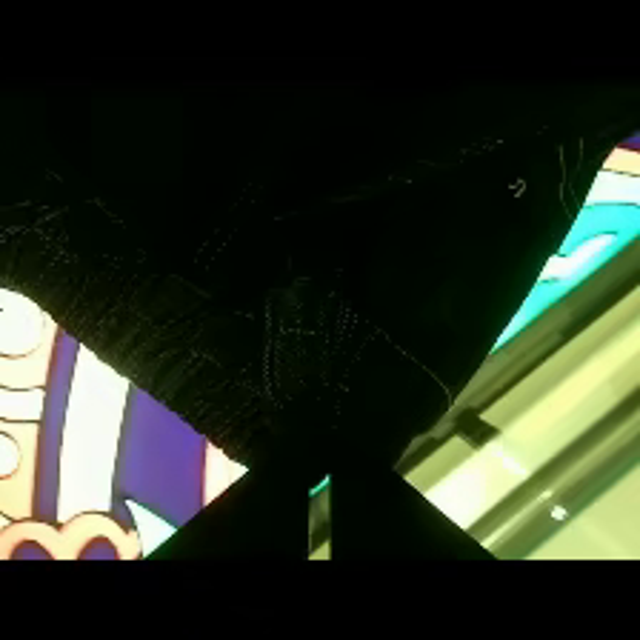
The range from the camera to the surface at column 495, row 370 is 10.8 inches.
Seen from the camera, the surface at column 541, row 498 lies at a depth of 11.0 inches.
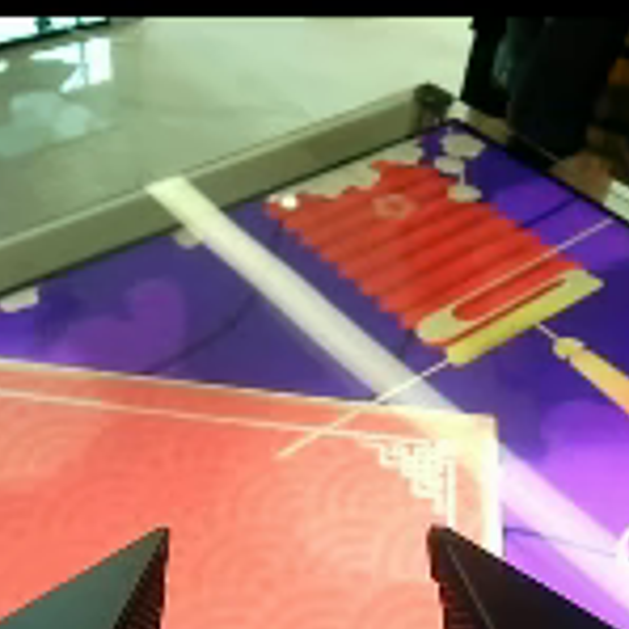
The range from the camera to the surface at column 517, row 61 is 45.7 inches.
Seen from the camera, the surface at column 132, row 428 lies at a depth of 31.6 inches.
